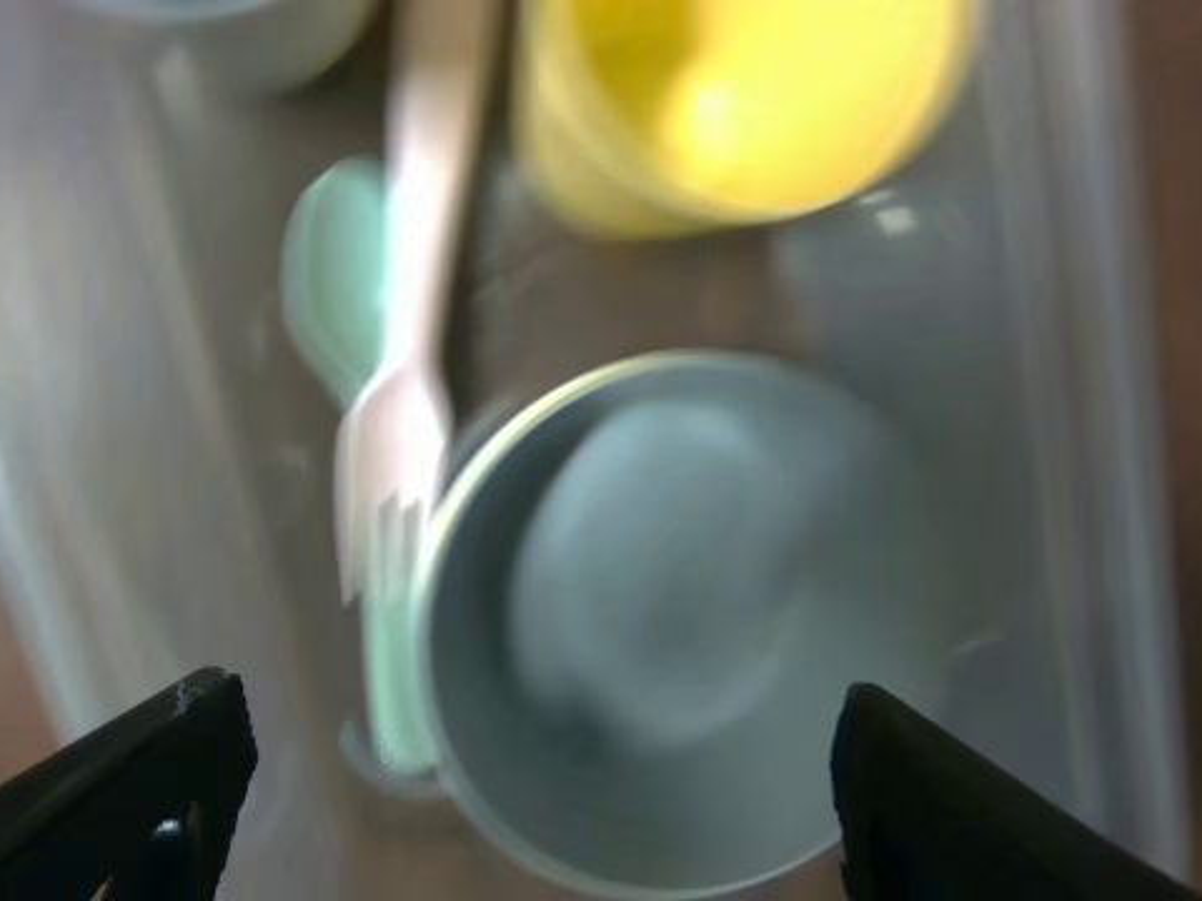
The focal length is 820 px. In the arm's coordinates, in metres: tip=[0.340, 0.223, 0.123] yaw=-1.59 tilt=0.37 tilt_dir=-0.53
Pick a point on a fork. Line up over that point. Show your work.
Fork: at (404, 351)
Where the gripper would land: (462, 573)
Offset right in the image ≈ -0.011 m
Offset up in the image ≈ 0.047 m
Image right, in the arm's axes = (cos(yaw), sin(yaw)) = (cos(-1.59), sin(-1.59)) = (-0.019, -1.000)
Image up, in the arm's axes = (-sin(yaw), cos(yaw)) = (1.000, -0.019)
Move = offset right * image right + offset up * image up = -0.011 * (-0.019, -1.000) + 0.047 * (1.000, -0.019) = (0.047, 0.010) m
New position = tip + move = (0.340, 0.223) + (0.047, 0.010) = (0.387, 0.233) m
Distance to move = sqrt(0.047^2 + 0.010^2) = 0.048 m
Lined up already (within 0.02 m)? 0.048 >= 0.02, so no
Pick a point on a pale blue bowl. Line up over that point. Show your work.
Pale blue bowl: at (702, 624)
Where the gripper would land: (462, 573)
Offset right in the image ≈ 0.063 m
Offset up in the image ≈ -0.022 m
Image right, in the arm's axes = (cos(yaw), sin(yaw)) = (cos(-1.59), sin(-1.59)) = (-0.019, -1.000)
Image up, in the arm's axes = (-sin(yaw), cos(yaw)) = (1.000, -0.019)
Move = offset right * image right + offset up * image up = 0.063 * (-0.019, -1.000) + (-0.022) * (1.000, -0.019) = (-0.023, -0.063) m
New position = tip + move = (0.340, 0.223) + (-0.023, -0.063) = (0.317, 0.160) m
Distance to move = sqrt((-0.023)^2 + (-0.063)^2) = 0.067 m
Lined up already (within 0.02 m)? 0.067 >= 0.02, so no
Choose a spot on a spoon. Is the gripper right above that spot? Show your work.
Spoon: at (334, 251)
Where the gripper would land: (462, 573)
Offset right in the image ≈ -0.028 m
Offset up in the image ≈ 0.072 m
Image right, in the arm's axes = (cos(yaw), sin(yaw)) = (cos(-1.59), sin(-1.59)) = (-0.019, -1.000)
Image up, in the arm's axes = (-sin(yaw), cos(yaw)) = (1.000, -0.019)
Move = offset right * image right + offset up * image up = -0.028 * (-0.019, -1.000) + 0.072 * (1.000, -0.019) = (0.073, 0.027) m
New position = tip + move = (0.340, 0.223) + (0.073, 0.027) = (0.413, 0.250) m
Distance to move = sqrt(0.073^2 + 0.027^2) = 0.078 m
Lined up (within 0.02 m)? 0.078 >= 0.02, so no
